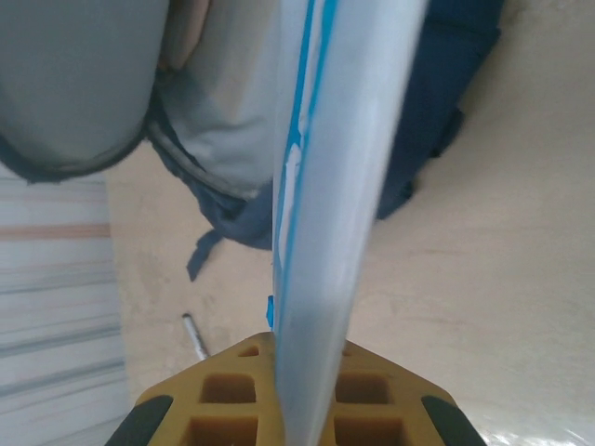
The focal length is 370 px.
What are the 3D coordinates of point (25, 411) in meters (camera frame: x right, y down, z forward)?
(-0.490, 0.346, 0.661)

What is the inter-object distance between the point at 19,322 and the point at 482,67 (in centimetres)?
84.2

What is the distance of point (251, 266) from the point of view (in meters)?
0.390

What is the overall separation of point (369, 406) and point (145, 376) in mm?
689

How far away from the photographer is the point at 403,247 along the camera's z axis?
0.826ft

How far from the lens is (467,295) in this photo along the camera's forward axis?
22.0 cm

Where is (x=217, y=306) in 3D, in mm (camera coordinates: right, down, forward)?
(-95, 104, 446)

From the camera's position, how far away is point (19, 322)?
2.258ft

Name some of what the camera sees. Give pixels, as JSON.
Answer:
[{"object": "bag", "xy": [232, 214]}]

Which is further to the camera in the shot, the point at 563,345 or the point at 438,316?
the point at 438,316

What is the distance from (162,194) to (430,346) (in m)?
0.463

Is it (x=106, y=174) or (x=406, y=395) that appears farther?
(x=106, y=174)

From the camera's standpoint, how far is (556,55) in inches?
7.26

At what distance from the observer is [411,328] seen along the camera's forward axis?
249 millimetres

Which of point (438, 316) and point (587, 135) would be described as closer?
point (587, 135)

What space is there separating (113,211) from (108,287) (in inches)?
6.79

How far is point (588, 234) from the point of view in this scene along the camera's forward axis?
6.93 inches

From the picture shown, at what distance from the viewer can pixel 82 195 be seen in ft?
2.700
